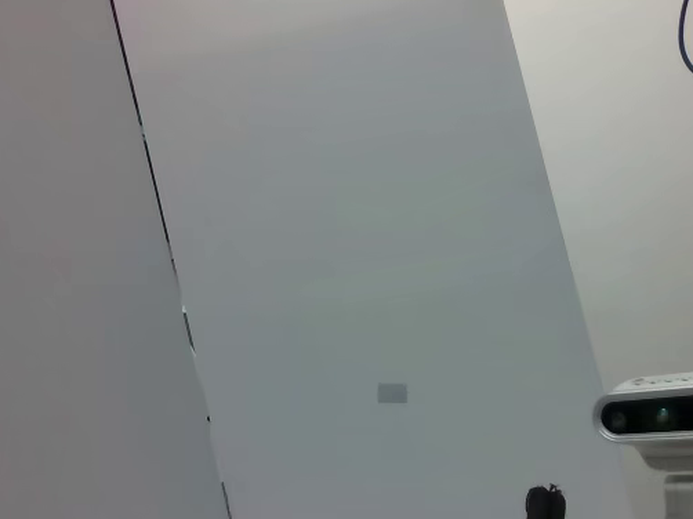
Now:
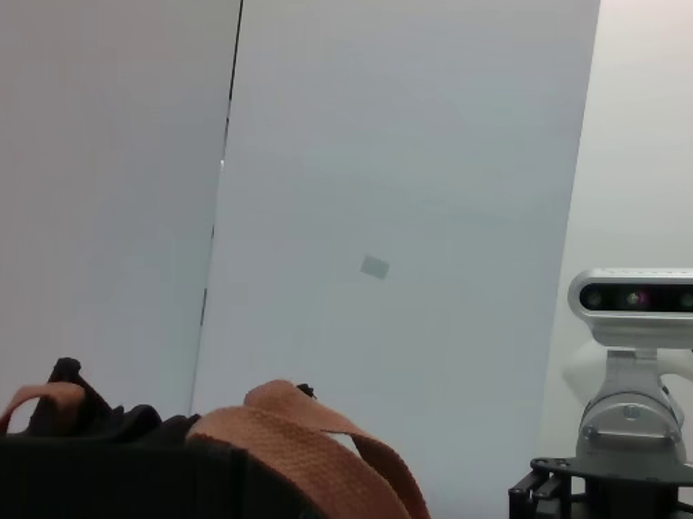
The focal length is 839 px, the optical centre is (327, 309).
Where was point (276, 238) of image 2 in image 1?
[277, 400]
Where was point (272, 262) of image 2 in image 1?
[282, 428]
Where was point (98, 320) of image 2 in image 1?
out of view
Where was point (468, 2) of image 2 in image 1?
[382, 94]
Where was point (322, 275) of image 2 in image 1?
[340, 421]
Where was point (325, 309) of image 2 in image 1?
[357, 457]
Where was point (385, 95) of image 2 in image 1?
[334, 215]
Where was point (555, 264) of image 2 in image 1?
[579, 321]
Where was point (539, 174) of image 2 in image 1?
[523, 237]
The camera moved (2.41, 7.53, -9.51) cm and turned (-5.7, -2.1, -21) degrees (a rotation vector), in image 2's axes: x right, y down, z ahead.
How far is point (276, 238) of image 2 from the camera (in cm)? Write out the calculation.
In image 1: (277, 400)
Lens distortion: small
Without the rotation = (277, 400) rotated by (5.7, 2.1, 21) degrees = (293, 300)
Disparity in y = 300 − 238 = 62 px
Pixels from centre = 300 − 309 = -9 px
Depth = (focal length × move down − pixels from centre × move ahead) / disparity = (839 × 7.53 − (-9) × (-9.51)) / 62 = (6317.67 − 85.59) / 62 = 6232.08 / 62 = 100.5 cm
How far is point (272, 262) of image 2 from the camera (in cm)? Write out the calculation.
In image 1: (282, 428)
Lens distortion: small
Without the rotation = (282, 428) rotated by (5.7, 2.1, 21) degrees = (288, 327)
Disparity in y = 327 − 262 = 65 px
Pixels from centre = 327 − 309 = 18 px
Depth = (focal length × move down − pixels from centre × move ahead) / disparity = (839 × 7.53 − 18 × (-9.51)) / 65 = (6317.67 − (-171.18)) / 65 = 6488.85 / 65 = 99.8 cm
